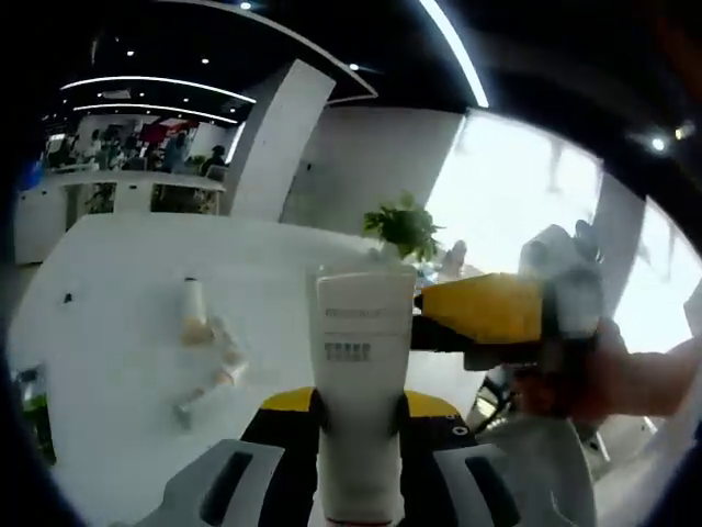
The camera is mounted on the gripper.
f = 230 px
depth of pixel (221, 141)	4.30 metres
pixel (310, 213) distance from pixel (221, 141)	4.09 metres
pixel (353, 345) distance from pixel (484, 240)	2.32 metres
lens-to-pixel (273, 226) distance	1.06 metres
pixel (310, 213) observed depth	3.18 metres
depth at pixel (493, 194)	1.92 metres
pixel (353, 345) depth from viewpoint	0.09 metres
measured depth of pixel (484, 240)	2.02 metres
